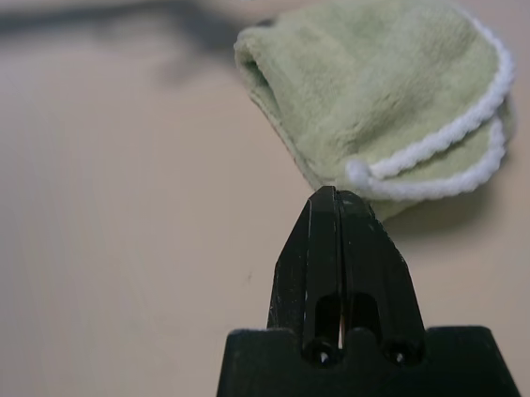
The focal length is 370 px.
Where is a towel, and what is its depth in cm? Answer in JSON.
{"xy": [375, 98], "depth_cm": 18.7}
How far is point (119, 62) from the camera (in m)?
0.272
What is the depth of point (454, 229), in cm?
19.7
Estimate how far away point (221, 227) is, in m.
0.193
